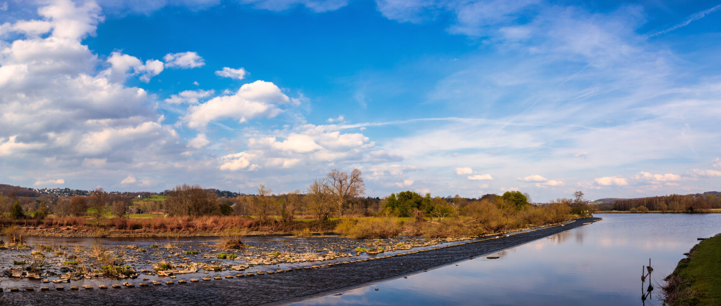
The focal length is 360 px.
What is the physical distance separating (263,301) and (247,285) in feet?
11.9

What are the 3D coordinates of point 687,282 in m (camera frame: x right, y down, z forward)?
(16.77, 6.67, 18.57)

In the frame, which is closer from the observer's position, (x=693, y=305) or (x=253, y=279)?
(x=693, y=305)

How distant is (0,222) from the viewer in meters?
60.8

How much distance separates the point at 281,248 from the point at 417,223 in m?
28.8

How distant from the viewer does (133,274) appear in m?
21.4

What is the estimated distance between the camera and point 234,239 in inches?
1546

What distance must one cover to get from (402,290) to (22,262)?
2585 cm

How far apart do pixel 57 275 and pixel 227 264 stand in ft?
32.2

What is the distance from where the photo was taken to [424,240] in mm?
49164

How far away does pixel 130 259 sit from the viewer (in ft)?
90.5

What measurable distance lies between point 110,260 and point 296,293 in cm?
1520

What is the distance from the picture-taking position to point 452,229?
173 feet

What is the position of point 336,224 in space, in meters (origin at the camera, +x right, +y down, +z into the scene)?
(-4.61, 13.85, 69.09)

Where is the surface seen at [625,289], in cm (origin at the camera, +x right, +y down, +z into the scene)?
(1503, 777, 2052)

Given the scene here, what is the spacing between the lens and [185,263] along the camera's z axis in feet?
88.2

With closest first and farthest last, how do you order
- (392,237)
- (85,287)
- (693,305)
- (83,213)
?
(693,305) < (85,287) < (392,237) < (83,213)

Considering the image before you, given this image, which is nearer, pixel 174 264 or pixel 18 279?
pixel 18 279

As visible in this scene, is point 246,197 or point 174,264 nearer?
point 174,264

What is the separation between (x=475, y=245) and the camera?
142ft

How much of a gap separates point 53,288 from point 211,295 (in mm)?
8068

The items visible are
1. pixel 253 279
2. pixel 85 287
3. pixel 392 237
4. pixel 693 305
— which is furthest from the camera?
pixel 392 237

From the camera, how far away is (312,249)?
37259 millimetres
